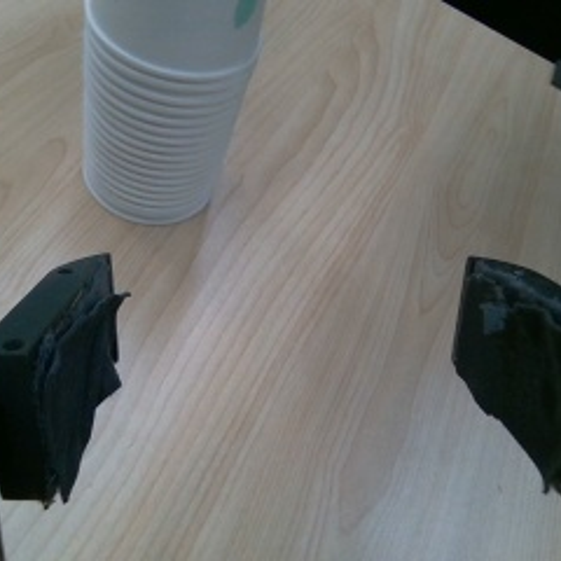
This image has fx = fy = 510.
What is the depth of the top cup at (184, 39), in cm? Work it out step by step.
Real span ≈ 5.8 cm
Endpoints: (106, 39), (258, 39)
Span in the image = 258 − 106 = 152 px
Distance = focal length × real span ÷ span in the image = 510 × 5.8 ÷ 152 = 19.5 cm
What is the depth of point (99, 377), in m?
0.096
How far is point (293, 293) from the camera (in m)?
0.269
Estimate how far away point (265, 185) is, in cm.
30.3
